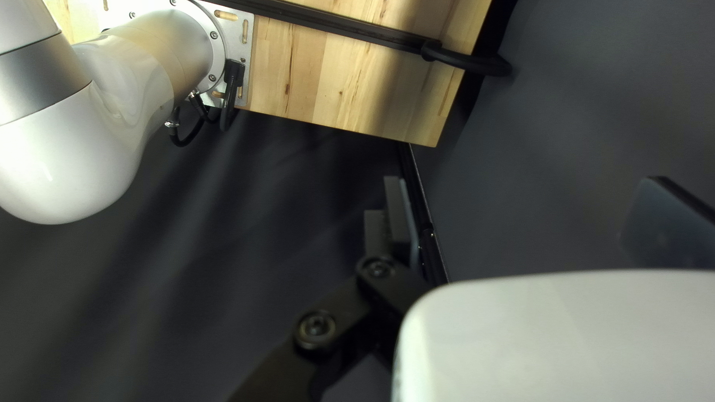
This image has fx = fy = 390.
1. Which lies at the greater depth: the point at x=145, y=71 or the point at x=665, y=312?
the point at x=145, y=71
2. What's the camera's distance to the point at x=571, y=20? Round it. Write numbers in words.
forty-eight centimetres
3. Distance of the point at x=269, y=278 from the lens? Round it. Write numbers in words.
seventy-two centimetres
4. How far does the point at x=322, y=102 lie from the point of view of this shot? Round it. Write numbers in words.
fifty-six centimetres
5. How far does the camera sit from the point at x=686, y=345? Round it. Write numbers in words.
six centimetres
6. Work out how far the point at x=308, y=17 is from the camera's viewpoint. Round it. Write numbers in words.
forty-nine centimetres
